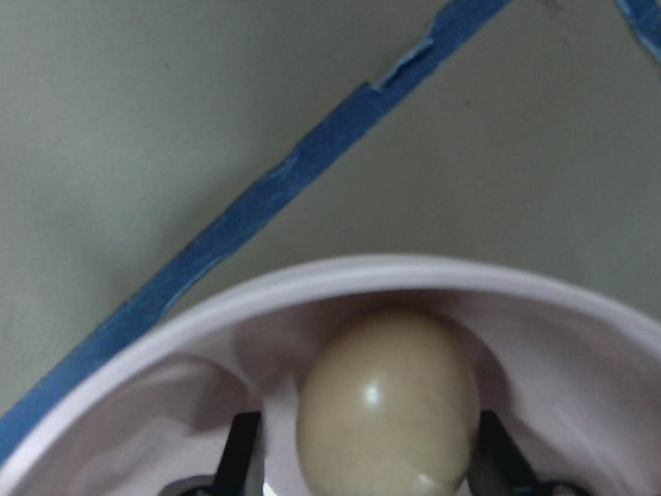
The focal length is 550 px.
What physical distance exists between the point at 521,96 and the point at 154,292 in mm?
110

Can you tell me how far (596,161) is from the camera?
0.149 metres

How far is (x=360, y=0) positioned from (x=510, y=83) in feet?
0.144

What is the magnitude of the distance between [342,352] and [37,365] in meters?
0.086

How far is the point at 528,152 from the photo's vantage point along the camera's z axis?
14.7 cm

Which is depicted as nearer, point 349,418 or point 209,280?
point 349,418

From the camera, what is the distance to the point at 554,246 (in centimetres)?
15.4

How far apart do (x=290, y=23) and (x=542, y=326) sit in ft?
0.340

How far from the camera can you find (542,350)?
0.151m

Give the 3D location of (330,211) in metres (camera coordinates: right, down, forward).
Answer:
(0.000, -0.010, 0.146)

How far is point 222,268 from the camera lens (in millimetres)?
148

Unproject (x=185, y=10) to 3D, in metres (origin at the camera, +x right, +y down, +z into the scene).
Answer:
(-0.035, -0.058, 0.132)

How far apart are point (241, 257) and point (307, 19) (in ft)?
0.206

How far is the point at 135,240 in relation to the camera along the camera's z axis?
0.473ft

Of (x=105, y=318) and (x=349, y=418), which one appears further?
(x=105, y=318)

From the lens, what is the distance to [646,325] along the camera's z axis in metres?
0.162

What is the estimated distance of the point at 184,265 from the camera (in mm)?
147

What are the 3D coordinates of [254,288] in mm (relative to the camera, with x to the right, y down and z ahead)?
(-20, 11, 147)

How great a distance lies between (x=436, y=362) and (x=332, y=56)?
79 millimetres

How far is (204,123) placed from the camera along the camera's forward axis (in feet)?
0.455
